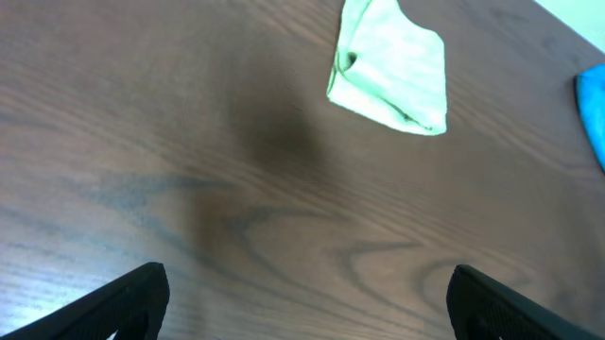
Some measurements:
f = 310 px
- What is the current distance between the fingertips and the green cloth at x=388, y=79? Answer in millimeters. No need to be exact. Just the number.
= 284
